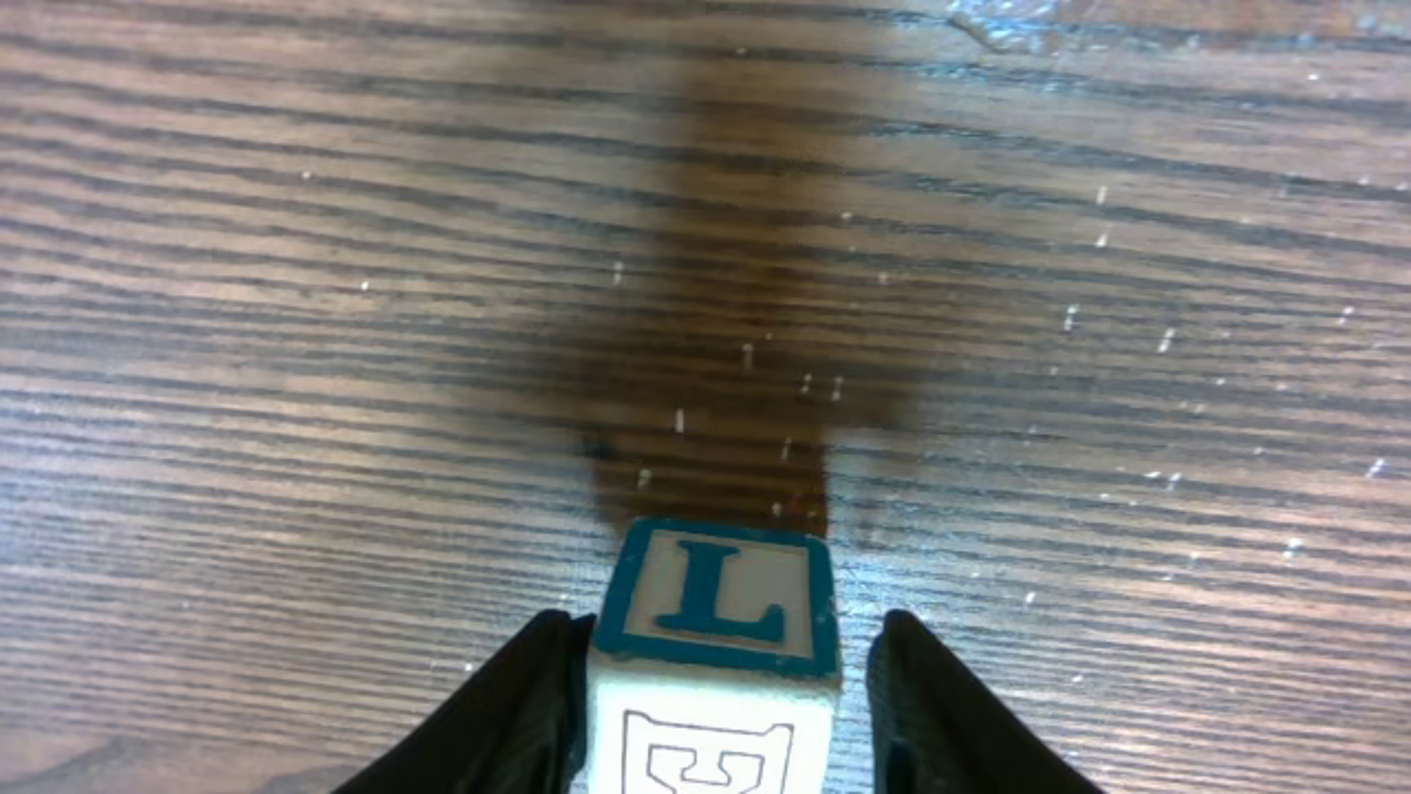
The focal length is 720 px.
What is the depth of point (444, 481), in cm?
11.0
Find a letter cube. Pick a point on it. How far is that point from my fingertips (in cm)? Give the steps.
Where the fingertips would meet: pixel (700, 652), depth ~ 9.5 cm
Letter cube: pixel (713, 653), depth ~ 8.2 cm
Forward = object depth - fingertip depth = 8.2 - 9.5 = -1.3 cm
Right of the fingertips ~ 0.2 cm
Down from the fingertips ~ -0.5 cm
Straight-line distance = sqrt(forward**2 + right**2 + down**2) = sqrt((-1.3)**2 + 0.2**2 + (-0.5)**2) = 1.4 cm
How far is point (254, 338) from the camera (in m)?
0.104
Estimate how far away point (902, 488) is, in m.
0.104
